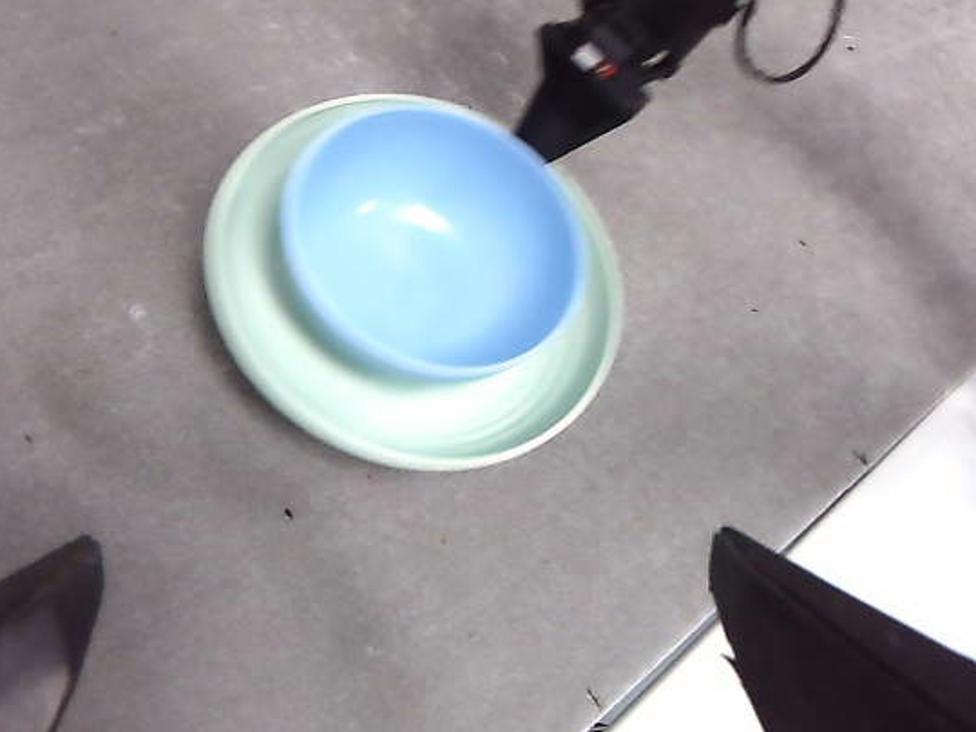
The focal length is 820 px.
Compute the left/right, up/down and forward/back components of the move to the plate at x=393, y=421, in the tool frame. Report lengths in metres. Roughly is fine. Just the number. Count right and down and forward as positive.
-0.01, 0.09, 0.25
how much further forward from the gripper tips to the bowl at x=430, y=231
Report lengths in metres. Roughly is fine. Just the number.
0.34
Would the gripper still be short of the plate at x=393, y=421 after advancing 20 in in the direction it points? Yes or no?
no
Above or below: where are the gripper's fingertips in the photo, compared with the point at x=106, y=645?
above
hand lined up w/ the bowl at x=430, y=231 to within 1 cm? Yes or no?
no
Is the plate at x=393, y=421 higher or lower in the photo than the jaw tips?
higher
